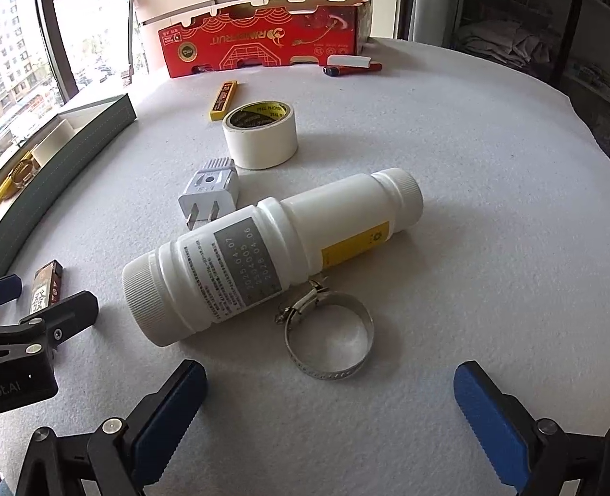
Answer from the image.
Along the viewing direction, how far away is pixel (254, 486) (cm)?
Around 8.2 cm
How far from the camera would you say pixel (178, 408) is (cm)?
Around 8.3 cm
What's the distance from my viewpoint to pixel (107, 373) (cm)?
Around 11.1 cm
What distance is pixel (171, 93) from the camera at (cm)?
Around 33.0 cm
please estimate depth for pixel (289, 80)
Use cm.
Around 30.6 cm
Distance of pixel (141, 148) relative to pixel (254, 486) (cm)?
Around 27.3 cm
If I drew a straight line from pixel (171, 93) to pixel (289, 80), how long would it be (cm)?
Around 16.2 cm
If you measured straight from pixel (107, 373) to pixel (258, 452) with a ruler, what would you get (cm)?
Around 8.4 cm
